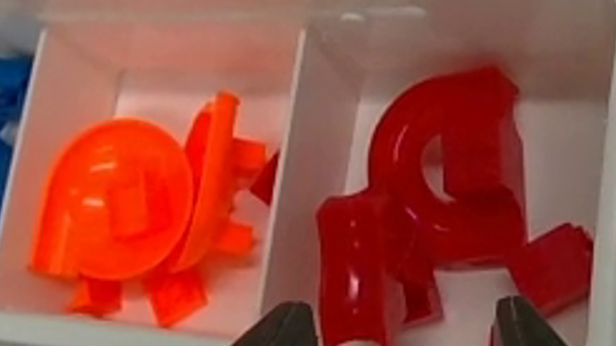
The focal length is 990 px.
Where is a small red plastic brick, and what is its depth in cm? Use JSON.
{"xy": [552, 267], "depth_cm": 24.1}
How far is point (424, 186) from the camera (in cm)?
26.0
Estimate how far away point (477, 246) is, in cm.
25.3
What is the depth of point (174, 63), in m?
0.30
